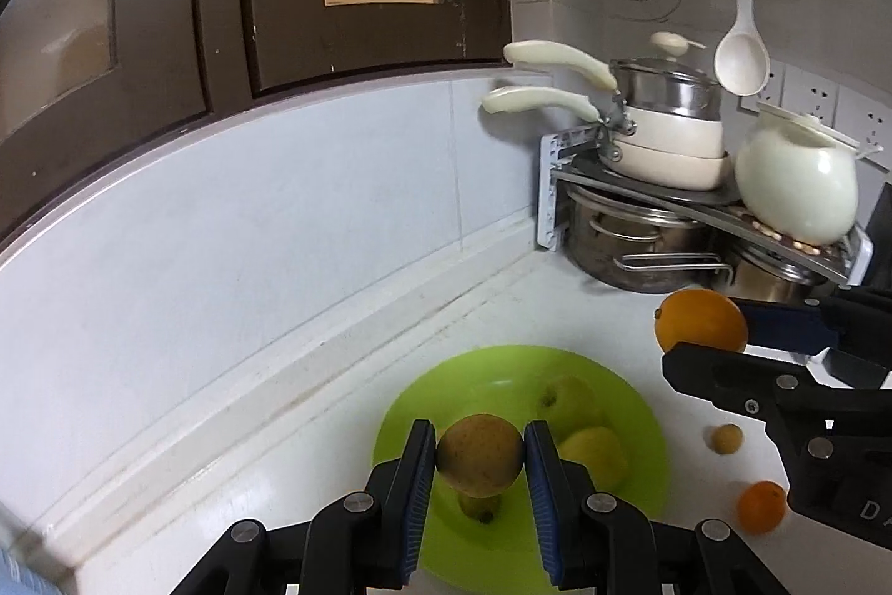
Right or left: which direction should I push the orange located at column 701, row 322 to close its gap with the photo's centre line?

left

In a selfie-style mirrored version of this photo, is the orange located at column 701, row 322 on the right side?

no

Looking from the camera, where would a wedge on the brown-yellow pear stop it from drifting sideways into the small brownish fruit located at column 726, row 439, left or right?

right

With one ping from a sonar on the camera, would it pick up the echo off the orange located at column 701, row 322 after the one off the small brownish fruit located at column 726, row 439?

no

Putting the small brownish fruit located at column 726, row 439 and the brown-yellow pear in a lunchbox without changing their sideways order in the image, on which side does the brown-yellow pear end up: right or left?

left

